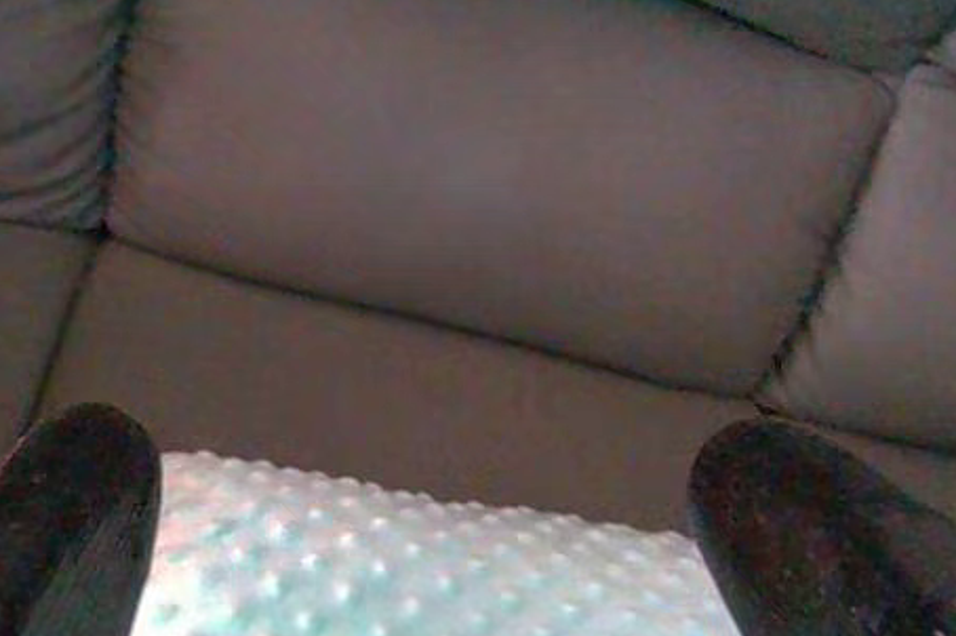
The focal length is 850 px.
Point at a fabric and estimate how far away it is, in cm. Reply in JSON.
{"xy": [396, 108], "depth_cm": 53.7}
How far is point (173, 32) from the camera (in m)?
0.53
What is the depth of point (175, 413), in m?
0.49
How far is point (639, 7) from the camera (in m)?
0.55
